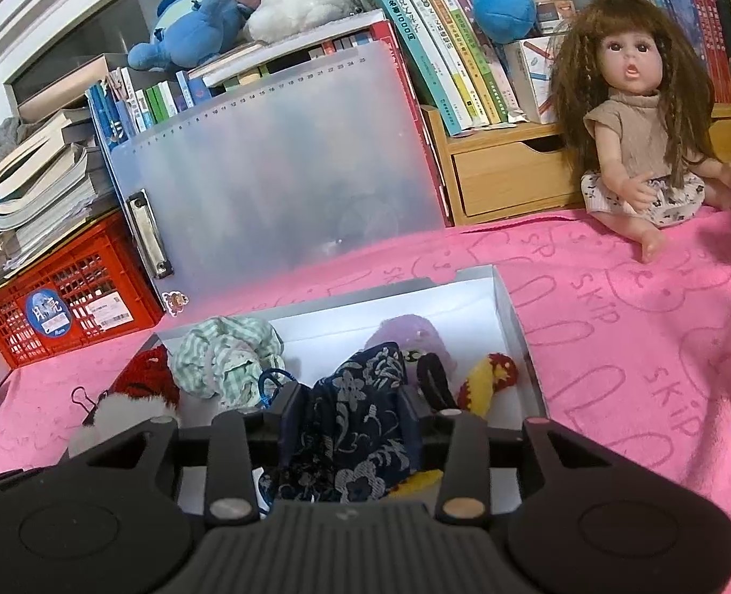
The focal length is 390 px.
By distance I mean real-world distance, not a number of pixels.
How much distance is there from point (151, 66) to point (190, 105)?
90 mm

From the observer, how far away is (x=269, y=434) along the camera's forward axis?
0.304ft

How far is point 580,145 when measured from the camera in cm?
34.3

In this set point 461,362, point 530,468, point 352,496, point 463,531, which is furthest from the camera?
point 461,362

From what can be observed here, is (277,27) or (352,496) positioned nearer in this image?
(352,496)

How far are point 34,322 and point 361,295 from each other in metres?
0.522

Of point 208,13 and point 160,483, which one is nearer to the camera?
point 160,483

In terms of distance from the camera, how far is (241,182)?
0.390m

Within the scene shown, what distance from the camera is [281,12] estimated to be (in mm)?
358

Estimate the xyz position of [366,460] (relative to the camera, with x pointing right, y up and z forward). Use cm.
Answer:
(0.1, -5.3, 12.3)

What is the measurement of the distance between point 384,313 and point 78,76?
1.507 ft

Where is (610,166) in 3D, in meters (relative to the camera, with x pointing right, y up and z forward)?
(0.216, 0.113, 0.289)

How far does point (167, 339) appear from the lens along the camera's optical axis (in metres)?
0.331

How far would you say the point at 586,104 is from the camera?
312mm

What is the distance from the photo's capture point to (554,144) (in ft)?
1.240

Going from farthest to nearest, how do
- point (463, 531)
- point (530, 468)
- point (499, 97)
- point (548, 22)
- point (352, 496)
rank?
point (499, 97)
point (548, 22)
point (352, 496)
point (530, 468)
point (463, 531)

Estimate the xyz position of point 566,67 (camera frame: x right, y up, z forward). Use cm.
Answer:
(19.7, 22.2, 30.5)

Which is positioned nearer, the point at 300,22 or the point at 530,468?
the point at 530,468

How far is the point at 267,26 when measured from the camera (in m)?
0.367

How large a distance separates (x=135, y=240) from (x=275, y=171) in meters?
0.180

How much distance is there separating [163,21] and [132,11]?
0.781 feet

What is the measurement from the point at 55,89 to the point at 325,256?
41.8 centimetres

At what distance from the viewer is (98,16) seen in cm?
46.2
